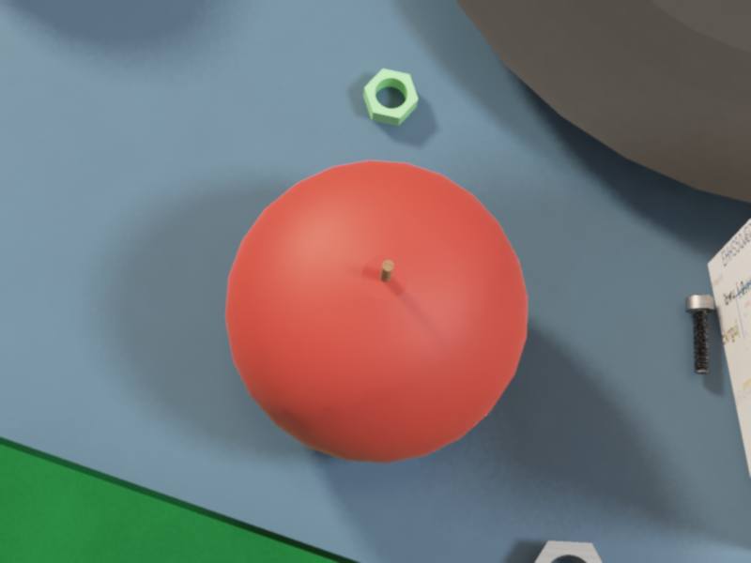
The photo places the bolt near (699,328) at a depth of 46.3 centimeters.
The nut near (393,82) lies at roughly 47.7 centimeters from the camera.
From where the picture was taken, the point at (505,264) is about 41.3 centimeters away.
The depth of the point at (51,496) is 43.6 centimeters.
The actual distance between the point at (51,496) and the point at (425,300) is close to 11.2 centimeters.
